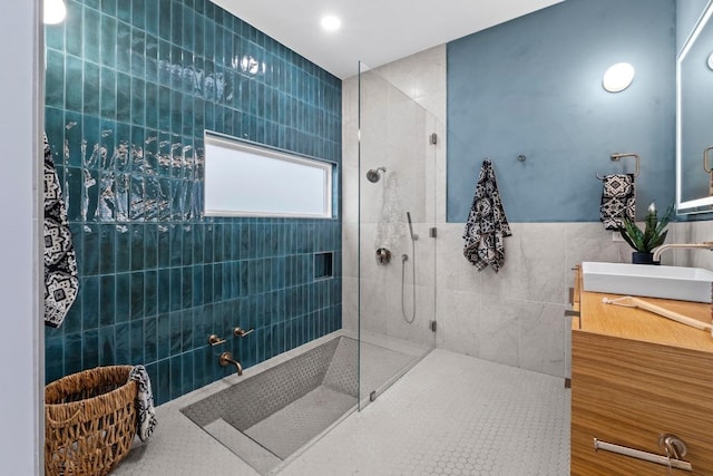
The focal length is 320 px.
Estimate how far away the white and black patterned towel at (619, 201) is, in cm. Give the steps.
Edge pixels: (616, 173), (616, 230)
Real size ≈ 33.5 cm
Apparent size = 230 - 173 = 57 px
Distance from the camera = focal length * real size / apparent size = 320 * 33.5 / 57 = 188.1 cm
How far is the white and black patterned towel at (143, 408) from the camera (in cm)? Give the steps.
Edge pixels: (137, 364), (147, 439)
Real size ≈ 33.2 cm
Apparent size = sqrt((147 - 137)^2 + (439 - 364)^2) = 76 px
Distance from the camera = focal length * real size / apparent size = 320 * 33.2 / 76 = 139.8 cm
